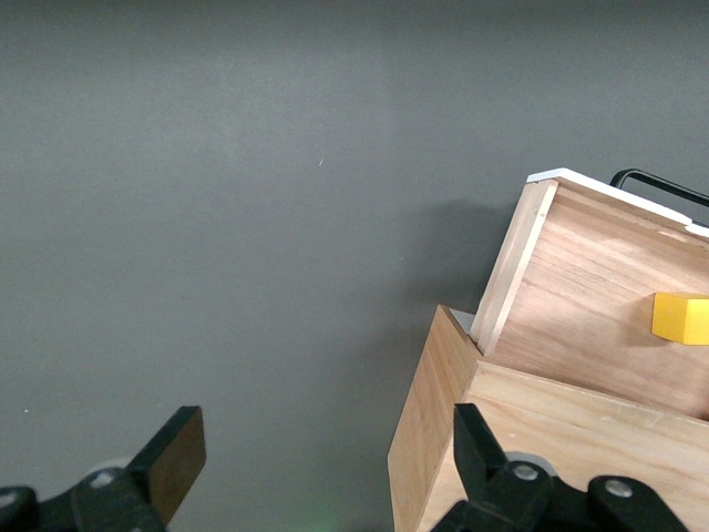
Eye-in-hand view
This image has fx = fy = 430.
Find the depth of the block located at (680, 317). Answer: 45.7 cm.
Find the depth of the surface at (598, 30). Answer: 53.3 cm.
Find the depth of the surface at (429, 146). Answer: 56.5 cm.
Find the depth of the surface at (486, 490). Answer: 10.6 cm.
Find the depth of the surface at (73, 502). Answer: 9.8 cm.
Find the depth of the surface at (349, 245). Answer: 59.3 cm.
